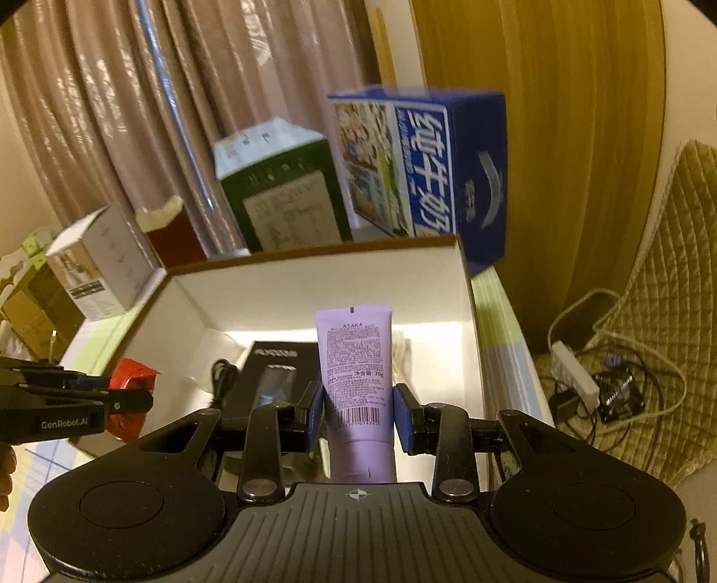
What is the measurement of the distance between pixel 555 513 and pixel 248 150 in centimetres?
43.8

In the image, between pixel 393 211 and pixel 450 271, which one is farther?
pixel 393 211

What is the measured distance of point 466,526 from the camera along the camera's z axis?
46 millimetres

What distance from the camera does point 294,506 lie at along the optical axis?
2.03 inches

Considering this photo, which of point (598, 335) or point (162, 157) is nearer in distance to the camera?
point (598, 335)

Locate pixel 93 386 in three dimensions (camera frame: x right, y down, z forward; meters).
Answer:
(-0.209, 0.060, 0.200)

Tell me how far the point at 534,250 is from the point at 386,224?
1.002 ft

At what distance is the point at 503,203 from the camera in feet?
1.204

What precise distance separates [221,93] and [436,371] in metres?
1.282

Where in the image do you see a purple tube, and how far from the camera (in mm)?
(356,381), 139 mm

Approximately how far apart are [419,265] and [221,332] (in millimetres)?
281

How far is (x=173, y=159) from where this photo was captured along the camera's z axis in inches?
46.51

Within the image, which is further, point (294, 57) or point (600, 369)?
point (294, 57)

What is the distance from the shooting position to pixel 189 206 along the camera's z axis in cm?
132.0

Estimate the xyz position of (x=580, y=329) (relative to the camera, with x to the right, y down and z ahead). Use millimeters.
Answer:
(552, 46, 700)

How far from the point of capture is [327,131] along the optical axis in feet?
3.854

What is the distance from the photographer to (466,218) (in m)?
0.355

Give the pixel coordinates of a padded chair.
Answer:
(671,278)

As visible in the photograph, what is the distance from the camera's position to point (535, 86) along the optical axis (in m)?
0.377
